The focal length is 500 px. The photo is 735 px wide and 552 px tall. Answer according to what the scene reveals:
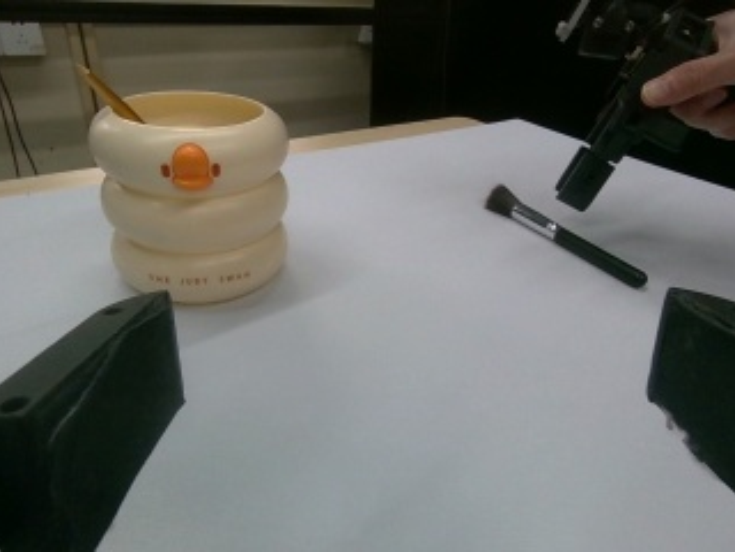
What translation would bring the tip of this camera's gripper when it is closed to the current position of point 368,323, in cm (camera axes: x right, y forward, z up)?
(-0.9, 16.6, -2.0)

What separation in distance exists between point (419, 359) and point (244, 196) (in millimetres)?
124

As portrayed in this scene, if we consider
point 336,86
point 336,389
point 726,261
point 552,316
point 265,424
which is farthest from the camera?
point 336,86

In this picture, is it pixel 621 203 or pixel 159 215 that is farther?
pixel 621 203

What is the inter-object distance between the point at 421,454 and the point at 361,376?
0.167ft

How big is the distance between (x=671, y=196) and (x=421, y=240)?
0.972 ft

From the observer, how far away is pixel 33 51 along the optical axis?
118.6 centimetres

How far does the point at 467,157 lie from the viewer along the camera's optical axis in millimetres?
545

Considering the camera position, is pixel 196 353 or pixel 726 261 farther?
pixel 726 261

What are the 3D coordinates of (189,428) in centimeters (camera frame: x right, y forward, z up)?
(-7.5, 20.7, -6.4)

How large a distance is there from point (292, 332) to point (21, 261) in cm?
18.1

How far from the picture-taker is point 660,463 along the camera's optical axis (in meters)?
0.214

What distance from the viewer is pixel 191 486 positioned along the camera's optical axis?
0.608 feet

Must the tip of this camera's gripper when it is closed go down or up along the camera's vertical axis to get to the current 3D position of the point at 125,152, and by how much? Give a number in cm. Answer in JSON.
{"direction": "up", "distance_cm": 6.4}

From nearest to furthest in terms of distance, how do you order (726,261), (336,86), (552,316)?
(552,316) < (726,261) < (336,86)

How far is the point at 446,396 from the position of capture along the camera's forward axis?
236 millimetres

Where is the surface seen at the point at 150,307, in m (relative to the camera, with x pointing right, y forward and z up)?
(-0.037, 0.085, -0.005)

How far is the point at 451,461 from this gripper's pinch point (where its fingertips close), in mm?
119

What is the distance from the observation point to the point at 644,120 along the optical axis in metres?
0.321

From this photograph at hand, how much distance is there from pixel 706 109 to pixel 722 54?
1.28 inches

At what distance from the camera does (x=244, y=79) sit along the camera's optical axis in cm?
161.0

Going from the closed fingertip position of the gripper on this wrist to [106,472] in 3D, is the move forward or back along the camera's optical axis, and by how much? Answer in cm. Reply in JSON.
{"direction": "back", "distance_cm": 4.2}

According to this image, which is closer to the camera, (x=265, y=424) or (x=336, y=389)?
(x=265, y=424)

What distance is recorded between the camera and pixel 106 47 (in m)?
1.309

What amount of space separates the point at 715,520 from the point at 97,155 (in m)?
0.312

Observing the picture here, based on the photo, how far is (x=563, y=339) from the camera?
0.926 feet

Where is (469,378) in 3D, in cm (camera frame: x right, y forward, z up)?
(5.1, 24.8, -5.1)
